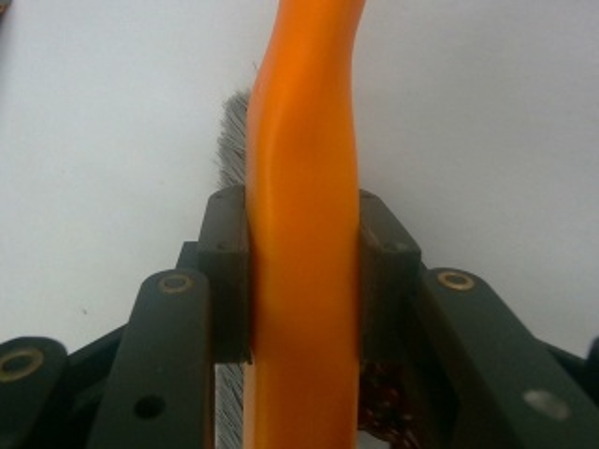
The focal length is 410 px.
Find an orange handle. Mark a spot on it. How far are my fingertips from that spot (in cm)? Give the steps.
Where the fingertips would meet: pixel (293, 248), depth ≈ 11.2 cm
Orange handle: pixel (302, 188), depth ≈ 8.3 cm
Ahead = object depth - fingertip depth = 8.3 - 11.2 = -2.9 cm
Right of the fingertips ≈ -0.1 cm
Down from the fingertips ≈ -1.4 cm
Total distance = √(ahead² + right² + down²) = √((-2.9)² + (-0.1)² + (-1.4)²) = 3.2 cm
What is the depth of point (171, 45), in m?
0.157
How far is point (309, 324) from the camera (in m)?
0.082
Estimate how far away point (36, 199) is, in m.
0.182
